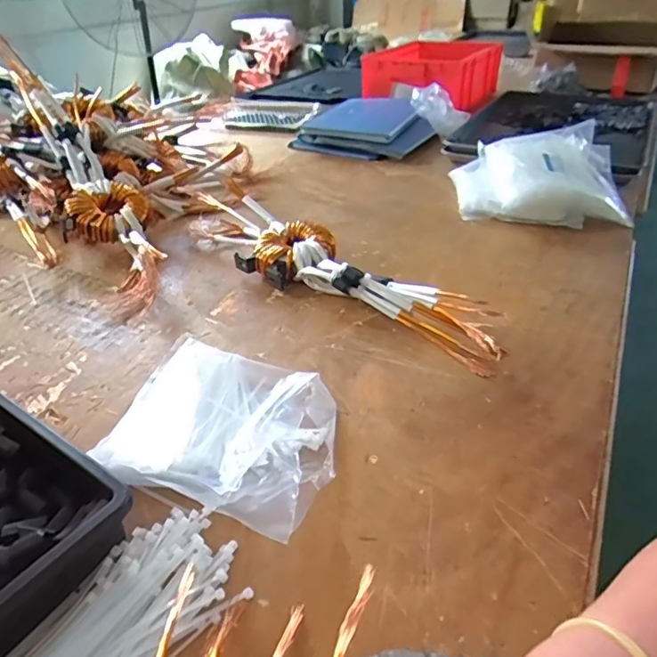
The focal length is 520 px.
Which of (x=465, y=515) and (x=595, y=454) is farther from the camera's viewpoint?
(x=595, y=454)

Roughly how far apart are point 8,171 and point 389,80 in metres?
0.95

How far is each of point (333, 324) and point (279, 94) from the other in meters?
1.20

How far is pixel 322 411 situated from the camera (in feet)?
1.72

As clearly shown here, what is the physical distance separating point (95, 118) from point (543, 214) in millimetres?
800

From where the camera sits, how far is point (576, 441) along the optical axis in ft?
1.64

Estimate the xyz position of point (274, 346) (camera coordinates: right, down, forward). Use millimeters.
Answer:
(-65, 22, 628)

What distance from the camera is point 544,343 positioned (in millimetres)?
617

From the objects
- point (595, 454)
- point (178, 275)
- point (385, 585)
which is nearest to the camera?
point (385, 585)

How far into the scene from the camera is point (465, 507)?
438 millimetres

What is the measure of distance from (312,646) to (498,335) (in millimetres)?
396

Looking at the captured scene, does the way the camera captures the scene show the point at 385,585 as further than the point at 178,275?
No

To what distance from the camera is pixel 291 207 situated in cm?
97.1

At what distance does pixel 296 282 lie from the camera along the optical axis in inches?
28.61

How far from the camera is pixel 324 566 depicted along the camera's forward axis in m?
0.40

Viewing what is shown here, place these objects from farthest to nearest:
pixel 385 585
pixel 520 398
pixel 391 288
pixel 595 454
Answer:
1. pixel 391 288
2. pixel 520 398
3. pixel 595 454
4. pixel 385 585

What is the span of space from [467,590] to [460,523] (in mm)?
55

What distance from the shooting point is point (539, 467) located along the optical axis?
1.545 feet

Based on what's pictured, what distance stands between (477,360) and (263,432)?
0.838 feet

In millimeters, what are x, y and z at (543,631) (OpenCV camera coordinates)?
(149, 210, 359)

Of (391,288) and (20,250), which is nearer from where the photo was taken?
(391,288)

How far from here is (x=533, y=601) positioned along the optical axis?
0.38 m

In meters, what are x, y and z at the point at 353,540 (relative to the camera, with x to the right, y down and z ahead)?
(0.020, 0.171, 0.417)
